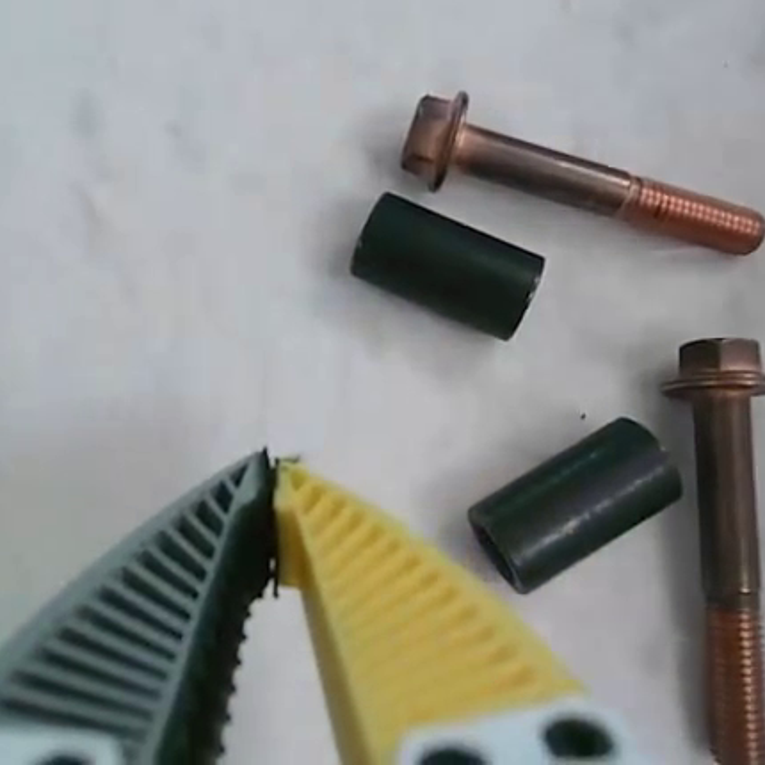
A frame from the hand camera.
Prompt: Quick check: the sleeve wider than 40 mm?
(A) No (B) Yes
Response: (A)

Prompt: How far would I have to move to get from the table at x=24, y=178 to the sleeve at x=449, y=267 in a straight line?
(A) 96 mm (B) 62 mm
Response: (A)

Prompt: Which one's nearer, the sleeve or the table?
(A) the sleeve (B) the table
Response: (A)

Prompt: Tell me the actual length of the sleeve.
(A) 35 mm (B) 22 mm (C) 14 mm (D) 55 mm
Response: (A)

